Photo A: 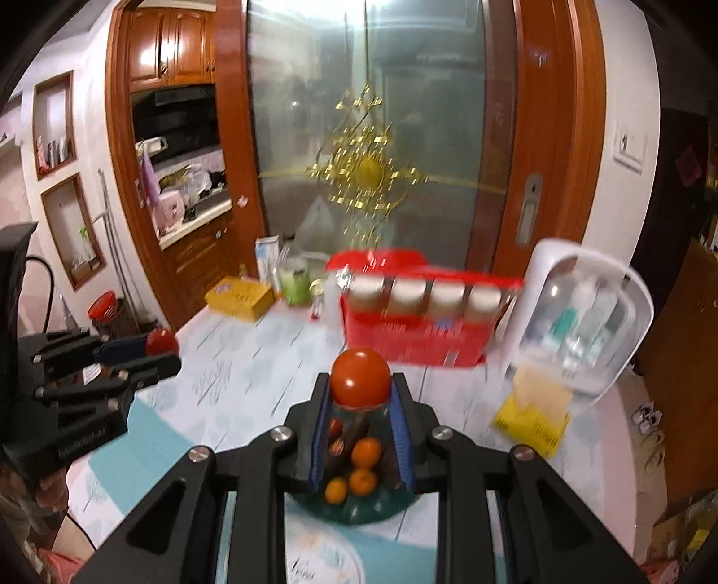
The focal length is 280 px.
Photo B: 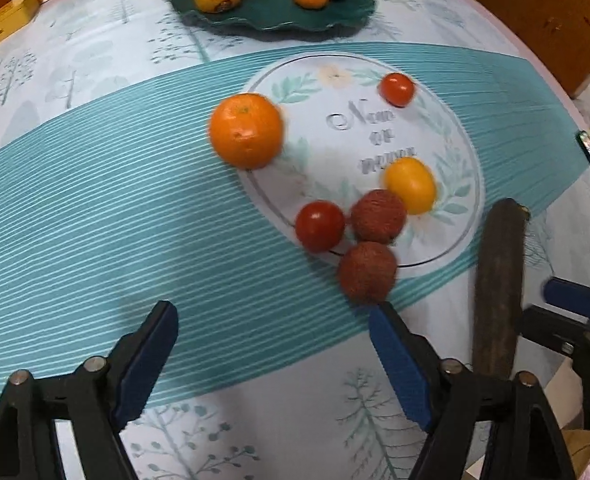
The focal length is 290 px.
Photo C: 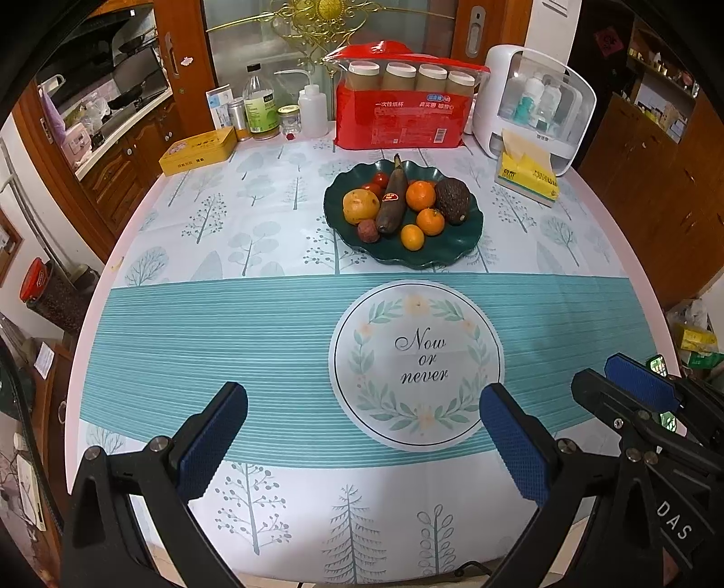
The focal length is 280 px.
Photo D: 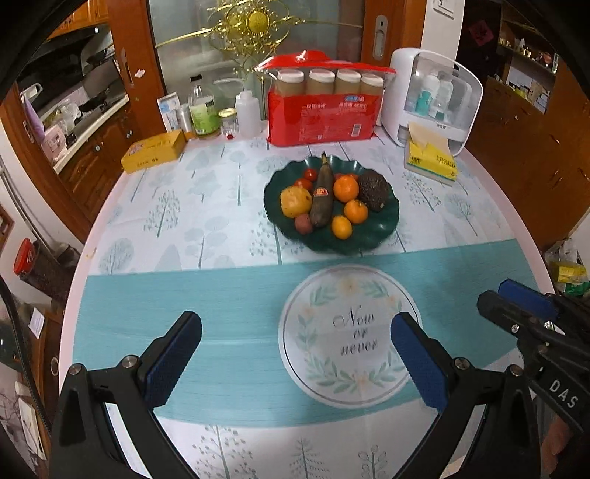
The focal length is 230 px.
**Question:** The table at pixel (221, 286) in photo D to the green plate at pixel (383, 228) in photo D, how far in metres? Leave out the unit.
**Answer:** 0.275

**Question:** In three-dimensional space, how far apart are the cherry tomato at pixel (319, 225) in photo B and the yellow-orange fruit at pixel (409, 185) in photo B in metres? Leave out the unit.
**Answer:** 0.062

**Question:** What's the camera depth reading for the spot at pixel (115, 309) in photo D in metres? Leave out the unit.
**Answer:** 0.290

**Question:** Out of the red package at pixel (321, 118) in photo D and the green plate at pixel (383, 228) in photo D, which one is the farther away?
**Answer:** red package

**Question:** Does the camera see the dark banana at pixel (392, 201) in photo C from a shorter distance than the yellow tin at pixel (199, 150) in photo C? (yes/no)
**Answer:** yes

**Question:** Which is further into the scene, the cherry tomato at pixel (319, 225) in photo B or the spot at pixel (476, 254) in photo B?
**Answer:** spot at pixel (476, 254) in photo B

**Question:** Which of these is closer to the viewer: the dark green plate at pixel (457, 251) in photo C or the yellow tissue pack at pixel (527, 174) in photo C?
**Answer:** dark green plate

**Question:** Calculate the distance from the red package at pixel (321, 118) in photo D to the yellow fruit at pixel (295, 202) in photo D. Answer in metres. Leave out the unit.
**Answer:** 0.259

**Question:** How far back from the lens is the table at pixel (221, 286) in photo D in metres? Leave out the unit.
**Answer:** 0.319

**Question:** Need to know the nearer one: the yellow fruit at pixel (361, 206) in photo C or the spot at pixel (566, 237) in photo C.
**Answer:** yellow fruit at pixel (361, 206) in photo C

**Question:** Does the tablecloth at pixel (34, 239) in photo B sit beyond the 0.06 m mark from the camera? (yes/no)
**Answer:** yes

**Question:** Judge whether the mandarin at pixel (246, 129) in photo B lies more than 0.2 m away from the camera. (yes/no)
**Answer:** no

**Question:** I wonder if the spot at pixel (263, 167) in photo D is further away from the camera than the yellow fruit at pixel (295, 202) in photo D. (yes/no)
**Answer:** yes

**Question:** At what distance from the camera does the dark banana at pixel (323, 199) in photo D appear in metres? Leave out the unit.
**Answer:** 0.360

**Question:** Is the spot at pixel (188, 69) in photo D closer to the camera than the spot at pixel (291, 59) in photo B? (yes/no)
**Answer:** no

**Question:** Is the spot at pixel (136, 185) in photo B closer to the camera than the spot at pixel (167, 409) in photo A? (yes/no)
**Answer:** yes

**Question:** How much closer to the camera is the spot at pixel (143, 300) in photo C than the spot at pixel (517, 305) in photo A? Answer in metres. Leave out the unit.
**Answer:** 0.128

